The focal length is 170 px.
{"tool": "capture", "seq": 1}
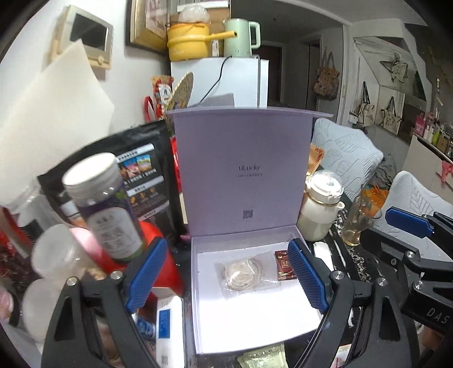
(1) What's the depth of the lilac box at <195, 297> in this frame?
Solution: 25.3 cm
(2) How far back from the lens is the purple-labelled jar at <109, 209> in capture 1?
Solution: 12.9 cm
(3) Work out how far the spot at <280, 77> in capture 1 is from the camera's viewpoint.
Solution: 298.6 cm
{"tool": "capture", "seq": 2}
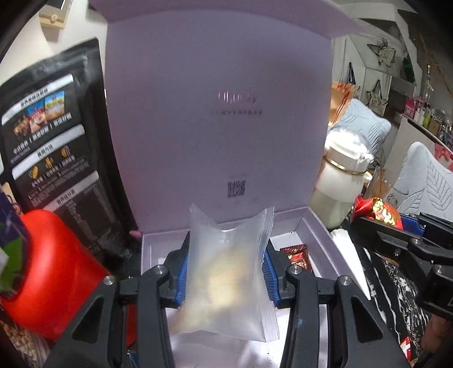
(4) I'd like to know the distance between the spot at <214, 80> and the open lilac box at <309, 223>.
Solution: 21.5 cm
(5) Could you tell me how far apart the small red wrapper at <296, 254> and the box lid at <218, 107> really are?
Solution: 20.5 cm
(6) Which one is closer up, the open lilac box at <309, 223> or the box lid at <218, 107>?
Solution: The box lid
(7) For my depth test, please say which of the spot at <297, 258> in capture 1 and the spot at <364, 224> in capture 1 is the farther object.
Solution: The spot at <364, 224> in capture 1
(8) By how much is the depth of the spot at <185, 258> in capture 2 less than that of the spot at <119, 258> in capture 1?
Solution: 7.2 cm
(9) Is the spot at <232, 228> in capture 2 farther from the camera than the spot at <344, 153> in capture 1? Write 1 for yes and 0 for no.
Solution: 0
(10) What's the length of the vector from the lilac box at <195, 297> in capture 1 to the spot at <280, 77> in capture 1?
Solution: 396.8 cm
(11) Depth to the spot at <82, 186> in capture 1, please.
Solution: 10.6 cm
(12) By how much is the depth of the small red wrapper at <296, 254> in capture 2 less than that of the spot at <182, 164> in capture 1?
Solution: 4.8 cm
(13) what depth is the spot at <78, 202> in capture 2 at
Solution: 12.4 cm
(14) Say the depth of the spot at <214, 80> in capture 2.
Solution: 11.9 cm
